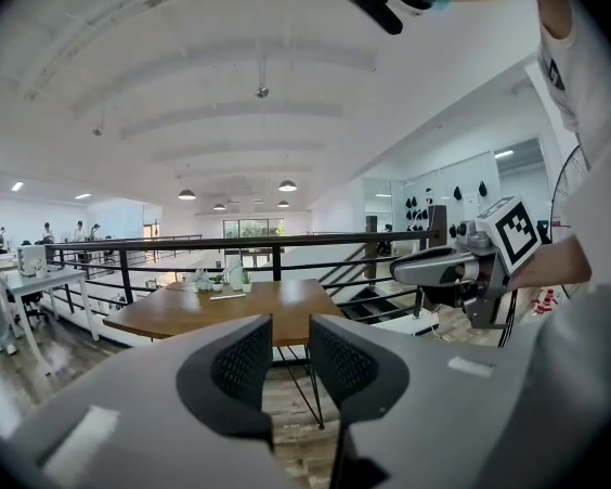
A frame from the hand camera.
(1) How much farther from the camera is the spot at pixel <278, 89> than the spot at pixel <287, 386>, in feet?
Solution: About 4.1 ft.
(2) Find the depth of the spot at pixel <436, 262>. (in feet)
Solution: About 0.6 ft.
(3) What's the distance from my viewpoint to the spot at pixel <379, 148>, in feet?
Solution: About 7.2 ft.
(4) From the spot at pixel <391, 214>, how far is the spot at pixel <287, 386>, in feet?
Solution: About 14.3 ft.
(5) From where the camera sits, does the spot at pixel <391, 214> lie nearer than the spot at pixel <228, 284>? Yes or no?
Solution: No.
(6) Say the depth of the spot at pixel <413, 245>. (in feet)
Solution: About 12.8 ft.
